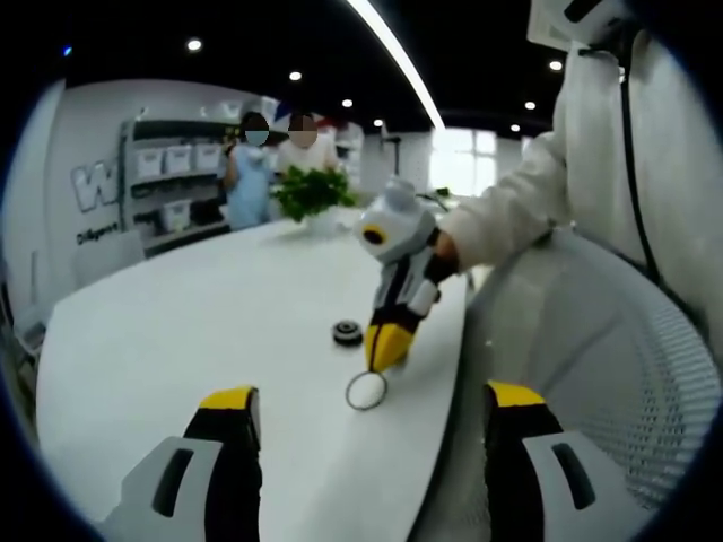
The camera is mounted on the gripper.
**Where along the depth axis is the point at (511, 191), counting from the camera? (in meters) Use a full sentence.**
The depth of the point at (511, 191) is 0.249 m.

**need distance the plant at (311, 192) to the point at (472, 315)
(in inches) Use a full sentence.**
A string stretched from the plant at (311, 192) to the point at (472, 315) would measure 29.8 in.

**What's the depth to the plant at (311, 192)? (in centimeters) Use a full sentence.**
The estimated depth of the plant at (311, 192) from the camera is 89.9 cm.

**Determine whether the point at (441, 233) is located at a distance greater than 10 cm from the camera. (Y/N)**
Y

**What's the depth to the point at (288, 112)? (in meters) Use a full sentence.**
The estimated depth of the point at (288, 112) from the camera is 3.078 m.

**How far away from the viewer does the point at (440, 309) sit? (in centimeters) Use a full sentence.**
Along the camera's viewing axis, the point at (440, 309) is 41.2 cm out.

